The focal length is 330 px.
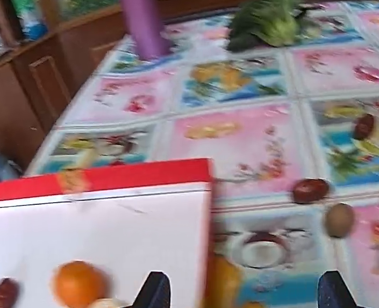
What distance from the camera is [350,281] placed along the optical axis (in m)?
0.170

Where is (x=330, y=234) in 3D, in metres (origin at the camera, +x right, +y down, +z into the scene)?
(0.091, 0.051, 0.197)

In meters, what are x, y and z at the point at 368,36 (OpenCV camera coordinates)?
(0.276, -0.199, 0.454)

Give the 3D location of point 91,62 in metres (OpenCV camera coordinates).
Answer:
(-0.458, -0.425, 1.447)

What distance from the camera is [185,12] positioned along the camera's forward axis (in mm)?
1272

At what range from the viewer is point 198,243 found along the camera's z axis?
21.5 centimetres

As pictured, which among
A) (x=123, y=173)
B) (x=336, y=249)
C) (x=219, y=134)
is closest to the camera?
(x=336, y=249)

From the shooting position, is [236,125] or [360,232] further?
[236,125]

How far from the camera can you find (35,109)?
144.0 cm

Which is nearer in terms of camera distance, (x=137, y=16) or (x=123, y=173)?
(x=123, y=173)

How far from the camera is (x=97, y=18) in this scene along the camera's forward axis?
4.294 ft

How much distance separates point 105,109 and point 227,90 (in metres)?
0.164

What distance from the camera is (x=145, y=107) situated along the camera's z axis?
415mm

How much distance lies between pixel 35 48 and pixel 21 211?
4.213ft

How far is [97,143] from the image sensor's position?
369mm

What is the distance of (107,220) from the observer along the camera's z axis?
25.2cm

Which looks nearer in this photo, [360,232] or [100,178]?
[360,232]

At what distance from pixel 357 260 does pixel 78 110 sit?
1.269 ft

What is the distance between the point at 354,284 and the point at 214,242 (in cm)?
9.8

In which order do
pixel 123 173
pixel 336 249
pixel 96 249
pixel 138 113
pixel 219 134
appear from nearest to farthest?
1. pixel 336 249
2. pixel 96 249
3. pixel 123 173
4. pixel 219 134
5. pixel 138 113

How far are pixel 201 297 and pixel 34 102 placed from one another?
58.88 inches

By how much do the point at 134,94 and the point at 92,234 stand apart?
0.828 ft

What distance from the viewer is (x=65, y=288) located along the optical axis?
0.176 m
